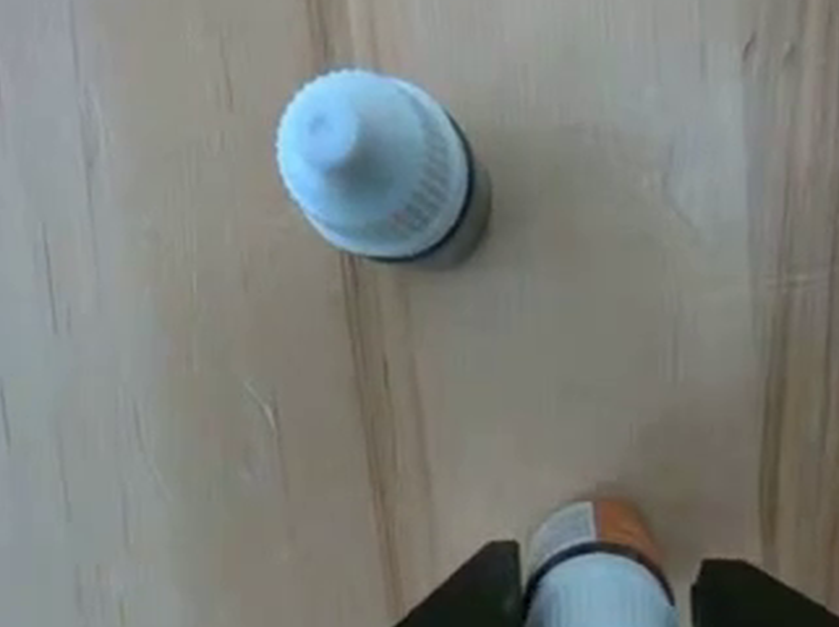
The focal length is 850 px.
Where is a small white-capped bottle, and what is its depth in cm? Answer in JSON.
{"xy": [385, 178], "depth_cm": 7.5}
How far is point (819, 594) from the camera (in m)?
0.126
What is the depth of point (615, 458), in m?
0.123
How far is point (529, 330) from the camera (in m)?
0.120
